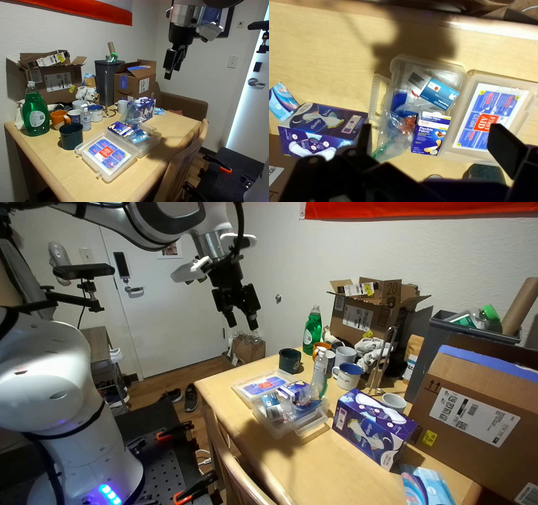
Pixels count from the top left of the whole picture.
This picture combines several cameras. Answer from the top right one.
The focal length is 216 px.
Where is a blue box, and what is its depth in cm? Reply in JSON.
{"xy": [429, 137], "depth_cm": 54.8}
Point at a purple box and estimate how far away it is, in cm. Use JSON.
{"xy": [325, 121], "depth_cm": 57.3}
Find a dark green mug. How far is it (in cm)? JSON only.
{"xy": [485, 172], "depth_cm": 61.2}
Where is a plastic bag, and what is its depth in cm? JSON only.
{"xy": [394, 135], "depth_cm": 55.3}
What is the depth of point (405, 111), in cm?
55.3
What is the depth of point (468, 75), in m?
0.498
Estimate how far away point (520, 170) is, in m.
0.093
